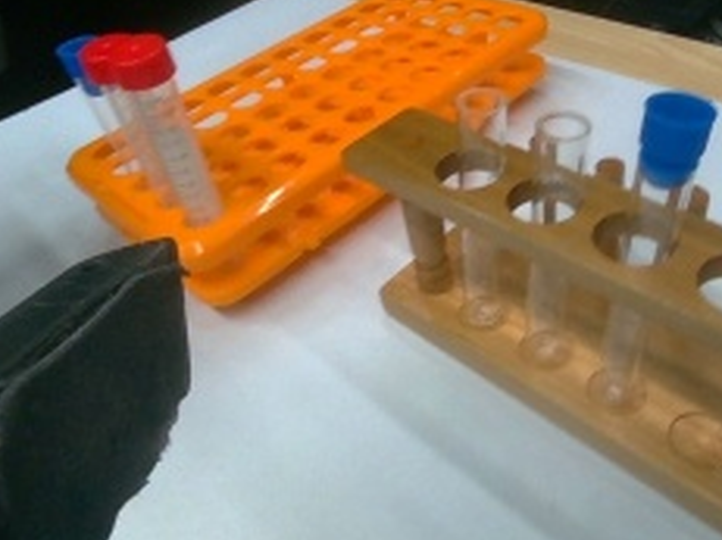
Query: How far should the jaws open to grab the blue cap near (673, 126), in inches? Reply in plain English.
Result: Best guess: 0.6 inches.
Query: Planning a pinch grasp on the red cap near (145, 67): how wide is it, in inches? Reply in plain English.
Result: roughly 0.7 inches
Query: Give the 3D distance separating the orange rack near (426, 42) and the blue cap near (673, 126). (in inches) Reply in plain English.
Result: I'd say 9.8 inches.
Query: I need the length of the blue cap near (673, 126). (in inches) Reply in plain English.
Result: Best guess, 0.9 inches.
